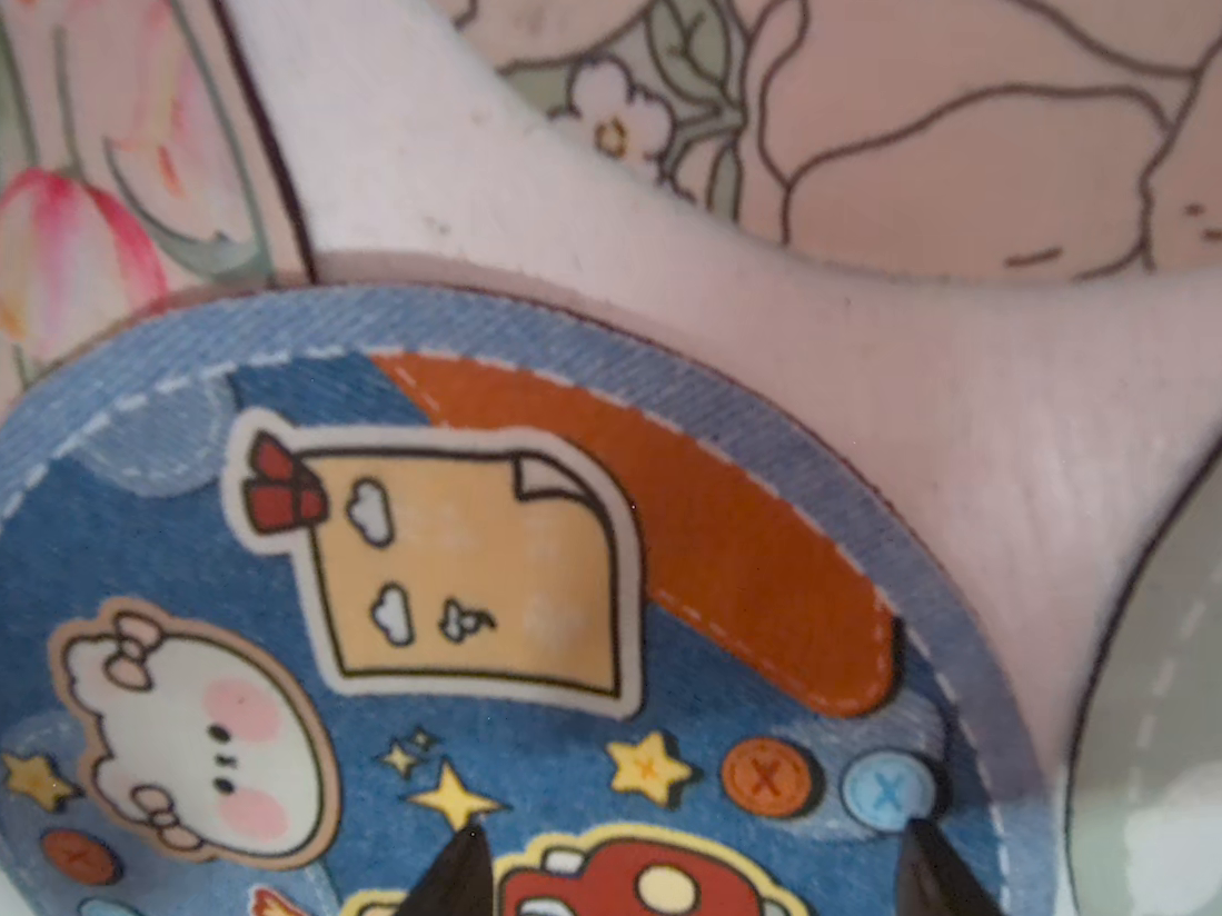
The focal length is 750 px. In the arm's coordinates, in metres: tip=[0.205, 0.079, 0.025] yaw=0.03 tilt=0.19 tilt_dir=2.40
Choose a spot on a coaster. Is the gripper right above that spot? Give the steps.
Coaster: pixel (377, 567)
Spot straight below the gripper: (726, 756)
Error right in the picture ≈ -0.051 m
Error up in the picture ≈ 0.027 m
Picture right, in the arm's axes = (cos(yaw), sin(yaw)) = (cos(0.03), sin(0.03)) = (1.000, 0.030)
Picture up, in the arm's axes = (-sin(yaw), cos(yaw)) = (-0.030, 1.000)
Move = error right × picture right + error up × picture up = -0.051 × (1.000, 0.030) + 0.027 × (-0.030, 1.000) = (-0.052, 0.025) m
New position = tip + move = (0.205, 0.079) + (-0.052, 0.025) = (0.153, 0.104) m
Distance to move = √((-0.052)² + 0.025²) = 0.058 m
Lined up (within 0.02 m)? 0.058 ≥ 0.02, so no
